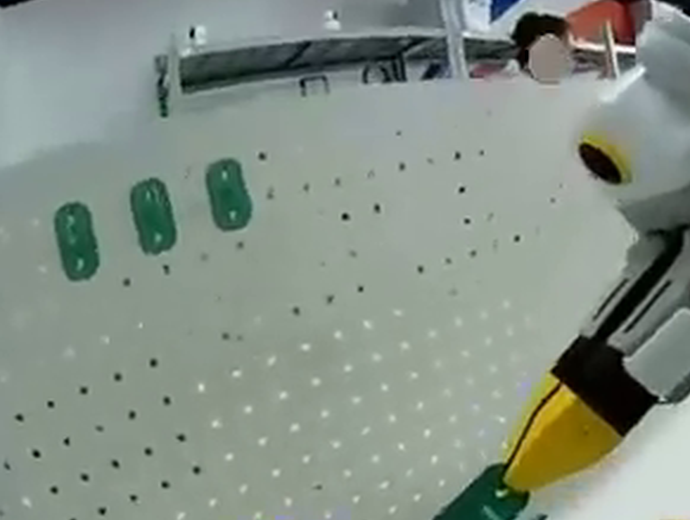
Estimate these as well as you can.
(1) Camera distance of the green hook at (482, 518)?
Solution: 0.172 m
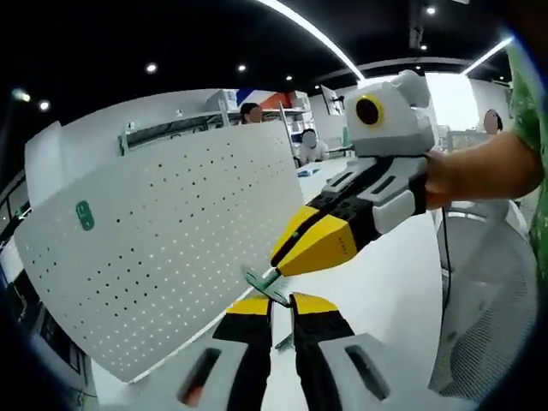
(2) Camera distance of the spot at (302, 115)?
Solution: 4.420 m
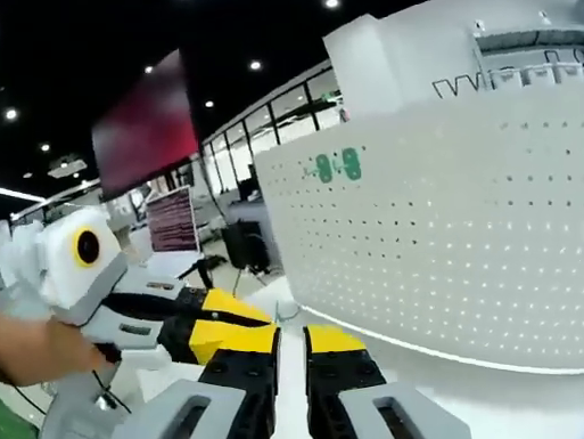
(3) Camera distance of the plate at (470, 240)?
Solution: 0.224 m
